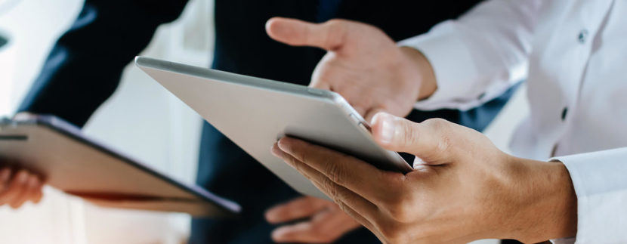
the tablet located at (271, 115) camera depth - 360 millimetres
